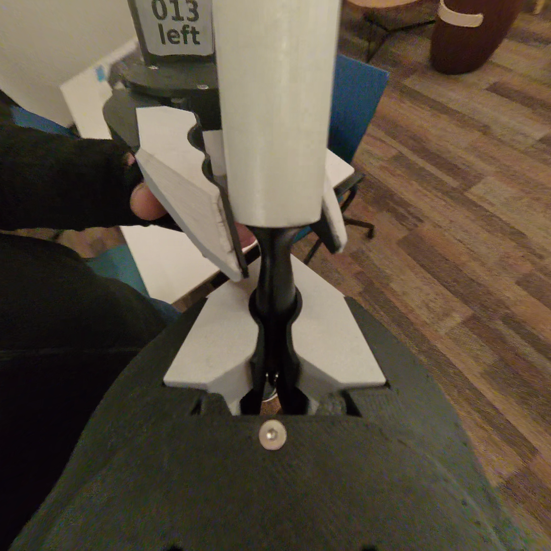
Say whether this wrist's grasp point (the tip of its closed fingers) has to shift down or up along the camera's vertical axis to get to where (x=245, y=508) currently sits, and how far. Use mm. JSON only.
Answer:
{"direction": "down", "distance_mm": 55}

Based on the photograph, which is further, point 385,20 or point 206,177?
point 385,20

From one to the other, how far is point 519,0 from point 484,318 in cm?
187.5

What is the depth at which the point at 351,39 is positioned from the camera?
2160mm

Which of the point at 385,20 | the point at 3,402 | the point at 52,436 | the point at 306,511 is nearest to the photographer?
the point at 306,511

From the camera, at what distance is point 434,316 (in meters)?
1.160

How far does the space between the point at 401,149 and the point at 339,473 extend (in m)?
1.970

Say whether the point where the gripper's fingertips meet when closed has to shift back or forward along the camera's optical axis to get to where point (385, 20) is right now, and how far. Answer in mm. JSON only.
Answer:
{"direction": "forward", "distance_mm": 1967}

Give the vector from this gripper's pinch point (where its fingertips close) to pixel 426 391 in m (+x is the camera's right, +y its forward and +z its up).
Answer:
(0.040, -0.090, -0.046)

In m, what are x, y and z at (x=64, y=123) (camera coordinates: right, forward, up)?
(-2.348, 2.575, 1.693)

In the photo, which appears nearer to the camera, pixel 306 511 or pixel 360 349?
pixel 306 511

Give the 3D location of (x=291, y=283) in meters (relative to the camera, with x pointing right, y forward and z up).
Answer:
(0.006, 0.082, -0.003)

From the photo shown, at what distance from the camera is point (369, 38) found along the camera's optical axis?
2.101 m

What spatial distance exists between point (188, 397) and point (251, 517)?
30mm

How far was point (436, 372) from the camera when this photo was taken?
3.520 ft

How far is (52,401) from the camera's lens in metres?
0.205

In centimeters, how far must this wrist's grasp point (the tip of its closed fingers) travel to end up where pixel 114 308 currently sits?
26.0

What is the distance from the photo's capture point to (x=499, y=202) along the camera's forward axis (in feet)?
4.242

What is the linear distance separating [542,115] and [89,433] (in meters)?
2.413

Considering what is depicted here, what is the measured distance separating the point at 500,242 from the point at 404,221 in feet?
1.545

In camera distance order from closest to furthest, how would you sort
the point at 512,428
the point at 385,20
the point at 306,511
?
the point at 306,511, the point at 512,428, the point at 385,20

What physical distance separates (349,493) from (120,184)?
11.69 inches

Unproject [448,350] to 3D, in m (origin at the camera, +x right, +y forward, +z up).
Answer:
(0.816, 1.093, -0.356)

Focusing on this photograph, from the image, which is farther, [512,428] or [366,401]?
[512,428]

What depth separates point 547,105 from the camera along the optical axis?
57.06 inches

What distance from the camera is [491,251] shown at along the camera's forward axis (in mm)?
1211

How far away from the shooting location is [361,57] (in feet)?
6.657
